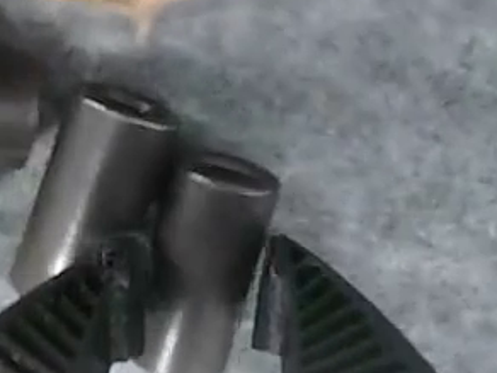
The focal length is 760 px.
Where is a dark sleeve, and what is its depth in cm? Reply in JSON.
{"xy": [210, 242], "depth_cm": 11.5}
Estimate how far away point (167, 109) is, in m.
0.125
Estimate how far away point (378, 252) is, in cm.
13.3
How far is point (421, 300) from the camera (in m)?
0.135
